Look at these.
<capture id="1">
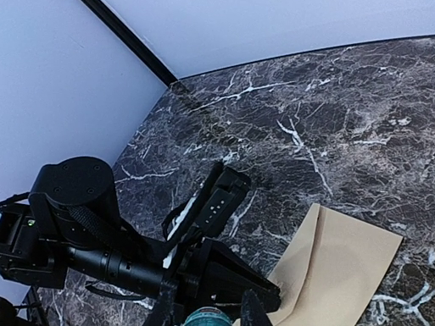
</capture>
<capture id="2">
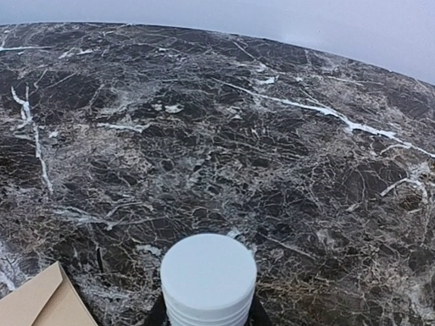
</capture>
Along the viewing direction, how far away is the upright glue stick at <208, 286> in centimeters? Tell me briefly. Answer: About 6.2 centimetres from the camera.
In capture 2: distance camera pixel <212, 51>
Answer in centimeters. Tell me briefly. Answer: Around 32.5 centimetres.
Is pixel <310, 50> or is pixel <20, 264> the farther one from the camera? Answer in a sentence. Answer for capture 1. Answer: Pixel <310, 50> is farther.
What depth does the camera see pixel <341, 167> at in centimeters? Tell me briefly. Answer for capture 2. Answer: About 22.6 centimetres from the camera.
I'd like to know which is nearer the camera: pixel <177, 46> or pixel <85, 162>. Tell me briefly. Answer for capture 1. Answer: Should be pixel <85, 162>.
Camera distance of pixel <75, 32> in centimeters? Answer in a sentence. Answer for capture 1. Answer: The depth is 67.3 centimetres.
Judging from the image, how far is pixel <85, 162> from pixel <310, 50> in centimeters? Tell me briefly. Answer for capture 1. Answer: About 47.4 centimetres apart.
